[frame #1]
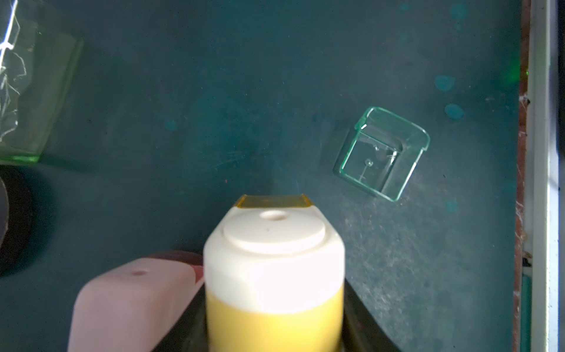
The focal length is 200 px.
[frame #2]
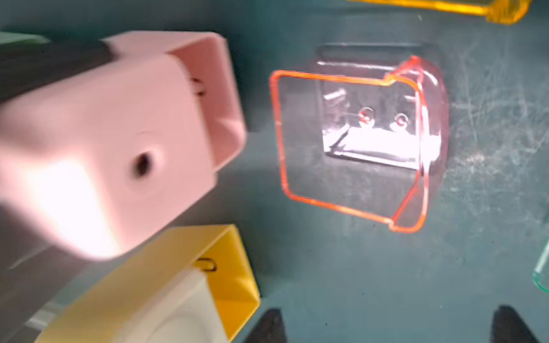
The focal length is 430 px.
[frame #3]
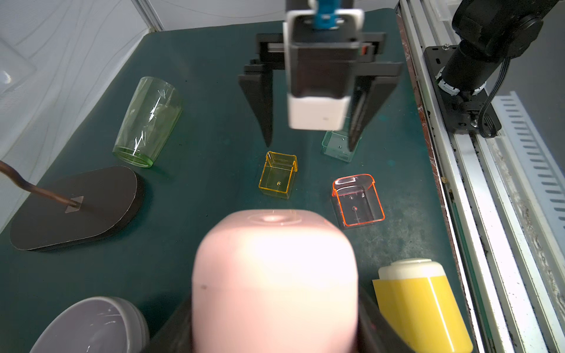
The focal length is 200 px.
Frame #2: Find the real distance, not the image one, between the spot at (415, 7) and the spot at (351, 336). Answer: 164 mm
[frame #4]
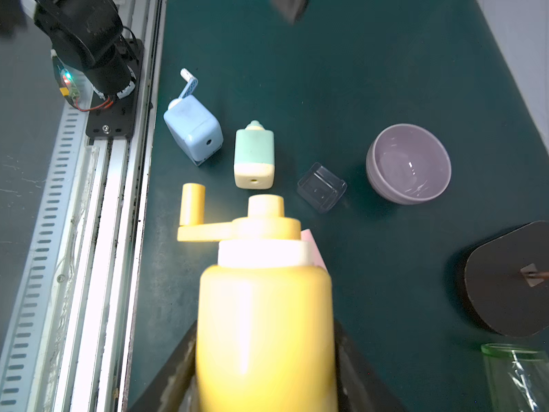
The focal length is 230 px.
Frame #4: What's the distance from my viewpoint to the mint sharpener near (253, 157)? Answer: 303 mm
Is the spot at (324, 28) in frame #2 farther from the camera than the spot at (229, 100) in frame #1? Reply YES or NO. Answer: NO
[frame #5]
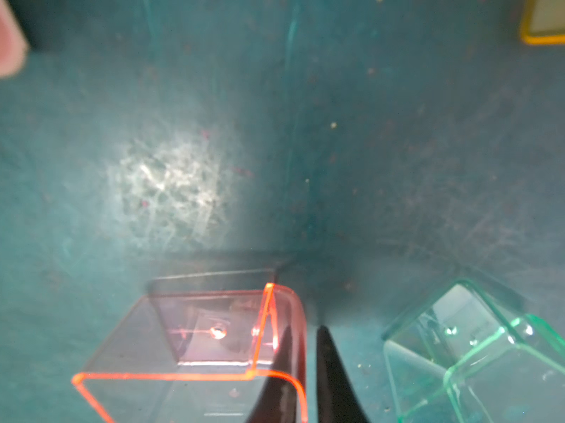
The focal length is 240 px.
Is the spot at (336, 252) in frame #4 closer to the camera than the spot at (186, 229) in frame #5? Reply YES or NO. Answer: NO
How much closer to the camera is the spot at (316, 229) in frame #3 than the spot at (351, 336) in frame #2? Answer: 164 mm
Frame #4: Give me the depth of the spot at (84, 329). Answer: 287 mm
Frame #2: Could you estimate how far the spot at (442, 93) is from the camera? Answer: 155 mm
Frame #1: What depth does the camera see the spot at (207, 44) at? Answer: 215 mm
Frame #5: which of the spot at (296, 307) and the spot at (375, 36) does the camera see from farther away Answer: The spot at (296, 307)
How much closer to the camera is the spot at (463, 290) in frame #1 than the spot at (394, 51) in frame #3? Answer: 243 mm
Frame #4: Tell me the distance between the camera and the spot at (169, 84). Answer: 413 mm
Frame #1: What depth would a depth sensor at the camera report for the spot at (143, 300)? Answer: 114 mm
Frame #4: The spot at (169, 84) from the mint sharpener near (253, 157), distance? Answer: 251 mm
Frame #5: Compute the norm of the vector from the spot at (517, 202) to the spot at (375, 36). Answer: 68 mm
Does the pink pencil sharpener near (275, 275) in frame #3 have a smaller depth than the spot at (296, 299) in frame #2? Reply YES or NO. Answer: YES
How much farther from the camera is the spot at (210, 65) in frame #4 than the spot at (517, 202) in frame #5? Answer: 367 mm
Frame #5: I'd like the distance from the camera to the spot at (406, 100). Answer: 59 mm
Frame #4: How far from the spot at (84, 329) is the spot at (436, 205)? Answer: 556 mm
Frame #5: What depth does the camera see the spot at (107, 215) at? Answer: 78 mm
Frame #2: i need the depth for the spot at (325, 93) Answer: 184 mm
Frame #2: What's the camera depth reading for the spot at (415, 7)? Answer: 146 mm
